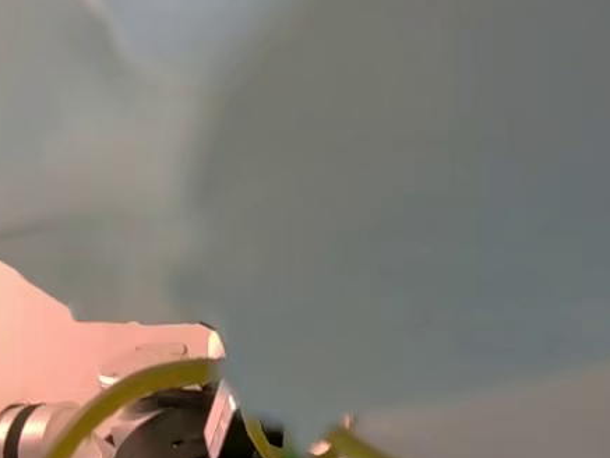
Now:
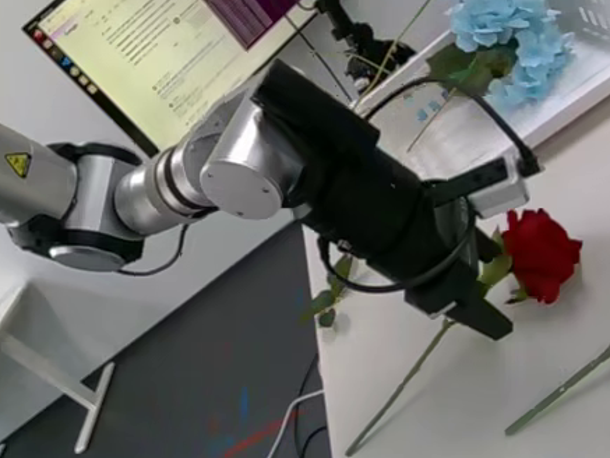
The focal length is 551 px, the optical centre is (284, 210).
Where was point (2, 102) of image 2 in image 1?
out of view
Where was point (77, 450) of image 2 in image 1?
out of view
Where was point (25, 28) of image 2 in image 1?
out of view
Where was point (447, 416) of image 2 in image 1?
out of view
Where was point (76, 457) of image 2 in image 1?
out of view
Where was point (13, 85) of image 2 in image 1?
out of view
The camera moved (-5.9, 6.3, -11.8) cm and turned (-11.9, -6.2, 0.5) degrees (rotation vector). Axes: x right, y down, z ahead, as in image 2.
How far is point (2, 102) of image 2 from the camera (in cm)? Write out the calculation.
Match in image 1: out of view, so can't triangulate
Estimated depth: about 248.1 cm
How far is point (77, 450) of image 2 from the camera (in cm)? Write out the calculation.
Match in image 1: out of view, so can't triangulate
Estimated depth: about 273.3 cm
